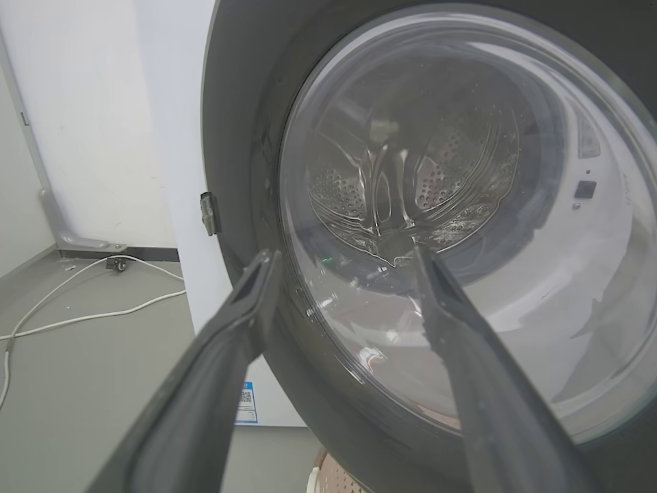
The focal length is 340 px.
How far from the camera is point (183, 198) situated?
1.318 ft

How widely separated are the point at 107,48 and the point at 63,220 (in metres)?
0.56

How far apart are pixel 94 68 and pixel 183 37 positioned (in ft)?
2.53

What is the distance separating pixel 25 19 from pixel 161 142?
86.8 cm

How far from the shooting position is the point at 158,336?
858 millimetres

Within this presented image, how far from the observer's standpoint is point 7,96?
0.90 metres

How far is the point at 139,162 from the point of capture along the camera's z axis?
1002 millimetres

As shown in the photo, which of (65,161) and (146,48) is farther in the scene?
(65,161)

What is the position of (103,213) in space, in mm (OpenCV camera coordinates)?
(-700, -104, 1083)

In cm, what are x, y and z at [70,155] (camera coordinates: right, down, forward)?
(-74.7, -26.4, 99.9)

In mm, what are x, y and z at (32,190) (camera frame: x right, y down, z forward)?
(-864, -163, 1008)

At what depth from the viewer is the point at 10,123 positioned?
3.014 feet

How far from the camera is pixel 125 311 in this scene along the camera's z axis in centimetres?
94.1

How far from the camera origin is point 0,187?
2.982 ft

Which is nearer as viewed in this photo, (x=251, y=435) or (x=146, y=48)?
(x=146, y=48)

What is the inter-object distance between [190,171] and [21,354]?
776 millimetres

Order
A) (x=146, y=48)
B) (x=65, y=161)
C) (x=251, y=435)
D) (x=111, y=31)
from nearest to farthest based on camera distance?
(x=146, y=48) < (x=251, y=435) < (x=111, y=31) < (x=65, y=161)

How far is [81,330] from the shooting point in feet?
2.88

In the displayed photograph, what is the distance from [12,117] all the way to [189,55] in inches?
37.31

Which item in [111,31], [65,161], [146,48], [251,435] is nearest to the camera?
[146,48]

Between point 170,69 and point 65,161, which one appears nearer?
point 170,69

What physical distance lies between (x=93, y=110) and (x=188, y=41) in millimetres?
808

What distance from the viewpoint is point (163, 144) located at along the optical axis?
0.38 m
